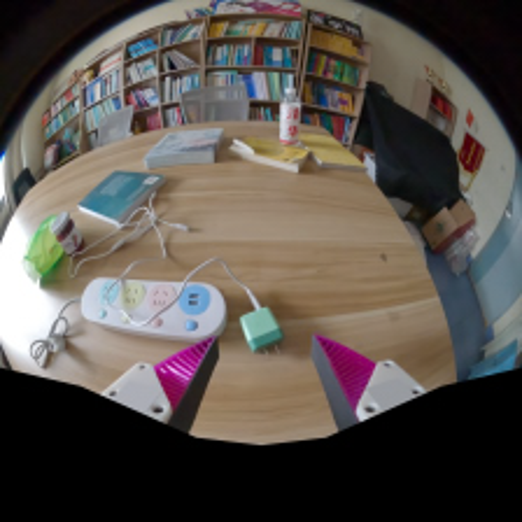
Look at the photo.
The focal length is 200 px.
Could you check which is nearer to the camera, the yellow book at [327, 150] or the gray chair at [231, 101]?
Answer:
The yellow book is closest.
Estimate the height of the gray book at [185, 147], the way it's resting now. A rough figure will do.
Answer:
Its top is 5 centimetres up.
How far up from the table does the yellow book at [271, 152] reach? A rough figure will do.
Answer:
I'd say 4 centimetres.
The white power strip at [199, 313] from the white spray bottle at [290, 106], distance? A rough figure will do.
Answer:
The distance is about 59 centimetres.
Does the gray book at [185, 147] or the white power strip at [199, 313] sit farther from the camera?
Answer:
The gray book is more distant.
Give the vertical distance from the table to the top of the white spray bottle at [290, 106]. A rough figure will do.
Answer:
Its top is 20 centimetres up.
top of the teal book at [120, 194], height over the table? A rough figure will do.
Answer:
It reaches 2 centimetres.
